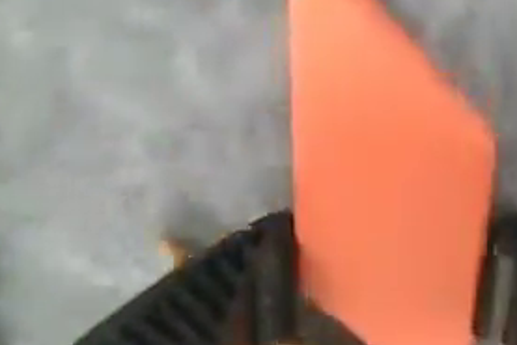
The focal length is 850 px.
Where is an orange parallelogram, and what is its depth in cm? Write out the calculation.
Pixel: (394, 151)
Edge pixels: (293, 178), (494, 171)
Span in the image = sqrt((494 - 293)^2 + (178 - 171)^2) = 201 px
Real span: about 2.6 cm
Distance = focal length * real span / span in the image = 850 * 2.6 / 201 = 11.0 cm
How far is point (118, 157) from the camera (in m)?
0.114
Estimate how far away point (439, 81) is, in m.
0.102
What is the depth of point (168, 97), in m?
0.110
